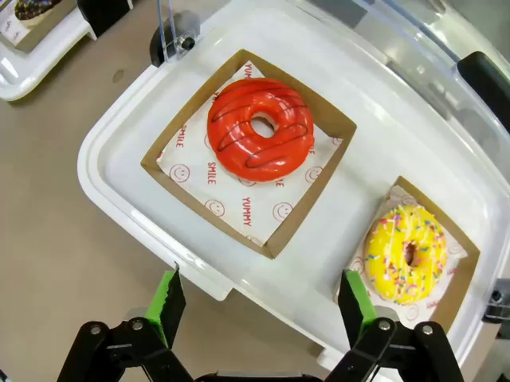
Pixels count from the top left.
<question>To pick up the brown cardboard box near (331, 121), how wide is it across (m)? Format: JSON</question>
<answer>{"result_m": 0.138}</answer>
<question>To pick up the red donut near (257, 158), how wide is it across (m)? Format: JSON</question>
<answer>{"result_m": 0.087}</answer>
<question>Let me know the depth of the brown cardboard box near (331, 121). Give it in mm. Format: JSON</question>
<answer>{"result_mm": 251}</answer>
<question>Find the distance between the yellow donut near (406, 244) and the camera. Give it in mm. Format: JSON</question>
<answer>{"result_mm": 231}</answer>
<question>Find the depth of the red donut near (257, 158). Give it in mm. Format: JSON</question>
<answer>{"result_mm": 225}</answer>
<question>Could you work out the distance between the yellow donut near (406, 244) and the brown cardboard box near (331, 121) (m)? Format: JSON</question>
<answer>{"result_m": 0.131}</answer>
